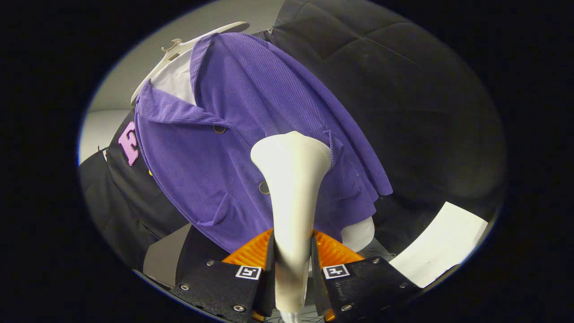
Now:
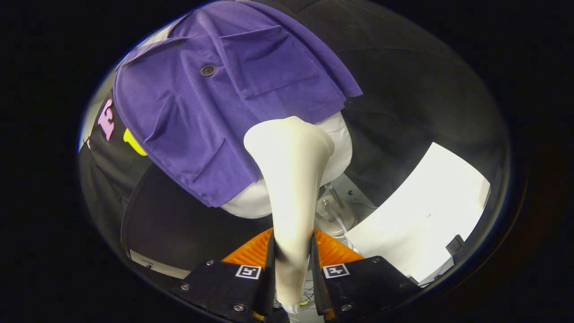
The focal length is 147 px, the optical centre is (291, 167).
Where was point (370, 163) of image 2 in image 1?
[389, 217]
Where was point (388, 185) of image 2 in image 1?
[404, 236]
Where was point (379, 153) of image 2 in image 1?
[398, 209]
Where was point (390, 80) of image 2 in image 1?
[415, 145]
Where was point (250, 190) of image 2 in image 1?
hidden
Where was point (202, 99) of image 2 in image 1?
[262, 213]
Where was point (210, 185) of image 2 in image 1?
hidden
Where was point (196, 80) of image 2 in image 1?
[254, 194]
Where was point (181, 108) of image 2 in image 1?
[238, 212]
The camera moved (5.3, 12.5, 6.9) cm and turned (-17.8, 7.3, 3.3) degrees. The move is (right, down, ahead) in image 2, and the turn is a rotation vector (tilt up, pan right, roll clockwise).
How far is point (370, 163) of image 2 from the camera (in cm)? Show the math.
Same point in image 1: (389, 217)
Lens distortion: too large to triangulate
Depth by eye: about 90.4 cm
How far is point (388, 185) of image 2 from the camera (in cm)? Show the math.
Same point in image 1: (404, 236)
Lens distortion: too large to triangulate
Depth by eye: about 87.3 cm
